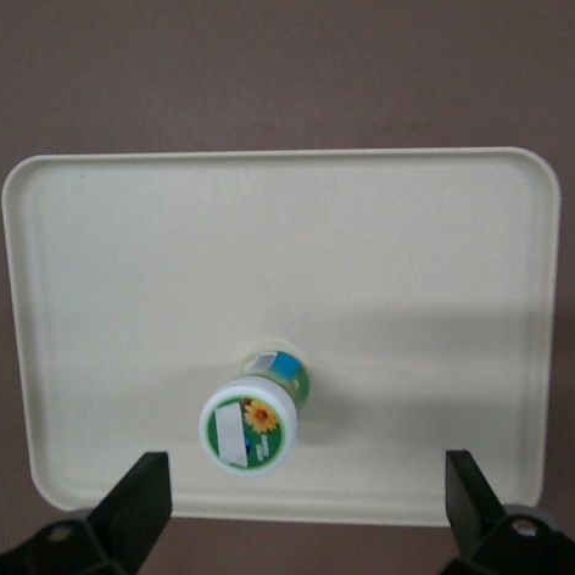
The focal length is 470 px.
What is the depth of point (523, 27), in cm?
30.3
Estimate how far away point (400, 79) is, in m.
0.313
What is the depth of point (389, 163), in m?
0.320
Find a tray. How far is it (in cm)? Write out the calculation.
Pixel: (400, 267)
Edges: (18, 344), (549, 334)
Apparent size = √((549 - 18)² + (344 - 334)²) = 531 px
Real size ≈ 39.4 cm
Depth = focal length · real size / apparent size = 470 · 39.4 / 531 = 34.9 cm
